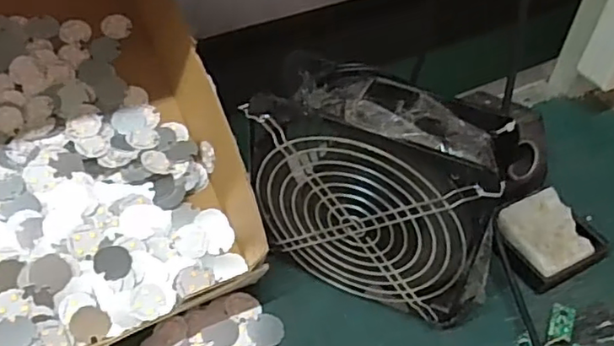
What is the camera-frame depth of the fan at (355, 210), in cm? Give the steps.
Opposite edges: (250, 180), (504, 182)
Physical span across the view ≈ 16.3 cm
Apparent span = sqrt((504 - 250)^2 + (182 - 180)^2) = 254 px
Focal length ≈ 610 px
Distance = focal length * physical span / apparent span = 610 * 16.3 / 254 = 39.1 cm
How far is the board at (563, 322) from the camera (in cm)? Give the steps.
Opposite edges: (557, 302), (549, 341)
Physical span across the view ≈ 2.7 cm
Apparent span = sqrt((557 - 549)^2 + (341 - 302)^2) = 40 px
Distance = focal length * physical span / apparent span = 610 * 2.7 / 40 = 41.2 cm
